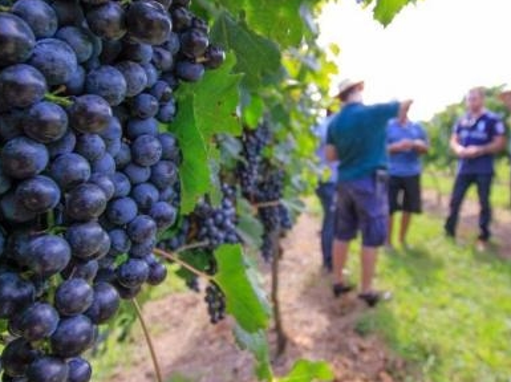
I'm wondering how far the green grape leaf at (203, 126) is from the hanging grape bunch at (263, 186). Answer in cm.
Best guess: 55.1 centimeters.
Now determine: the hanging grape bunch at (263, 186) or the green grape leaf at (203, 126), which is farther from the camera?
The hanging grape bunch.
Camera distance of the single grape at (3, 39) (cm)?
Depth: 21.9 centimeters.
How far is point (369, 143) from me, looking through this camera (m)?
1.137 meters from the camera.
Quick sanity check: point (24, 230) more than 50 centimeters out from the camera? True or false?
False.
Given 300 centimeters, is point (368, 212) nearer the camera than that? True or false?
True.
